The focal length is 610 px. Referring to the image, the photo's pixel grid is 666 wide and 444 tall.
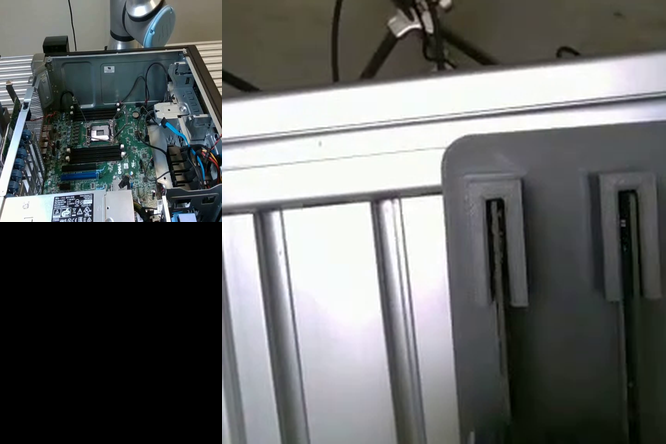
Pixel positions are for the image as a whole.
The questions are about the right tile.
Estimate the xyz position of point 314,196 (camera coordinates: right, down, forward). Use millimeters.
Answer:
(-42, -8, 201)

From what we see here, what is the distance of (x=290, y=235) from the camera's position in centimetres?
20.4

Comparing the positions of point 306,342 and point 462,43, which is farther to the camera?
point 462,43

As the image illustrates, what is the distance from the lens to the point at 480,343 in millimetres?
189

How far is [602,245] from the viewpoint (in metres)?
0.182

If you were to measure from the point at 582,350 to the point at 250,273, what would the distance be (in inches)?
4.37

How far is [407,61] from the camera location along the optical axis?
2.878ft

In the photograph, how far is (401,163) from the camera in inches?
7.75

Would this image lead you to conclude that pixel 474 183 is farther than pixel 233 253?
No

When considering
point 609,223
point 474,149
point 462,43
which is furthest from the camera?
point 462,43

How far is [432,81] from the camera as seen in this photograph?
0.640 ft

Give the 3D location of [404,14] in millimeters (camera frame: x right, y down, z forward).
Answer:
(-42, -225, 663)

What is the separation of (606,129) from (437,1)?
545 mm

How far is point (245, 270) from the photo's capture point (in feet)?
0.677

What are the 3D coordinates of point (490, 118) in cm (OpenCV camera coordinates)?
(1.5, -3.3, 19.4)

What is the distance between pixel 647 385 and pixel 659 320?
21mm

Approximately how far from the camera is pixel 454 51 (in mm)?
755

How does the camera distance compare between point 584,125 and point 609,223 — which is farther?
point 584,125

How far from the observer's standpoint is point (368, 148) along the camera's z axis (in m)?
0.199

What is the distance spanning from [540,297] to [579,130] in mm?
52

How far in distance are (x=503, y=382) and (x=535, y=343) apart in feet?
0.076

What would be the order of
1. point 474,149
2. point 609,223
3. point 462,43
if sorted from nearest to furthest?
1. point 609,223
2. point 474,149
3. point 462,43
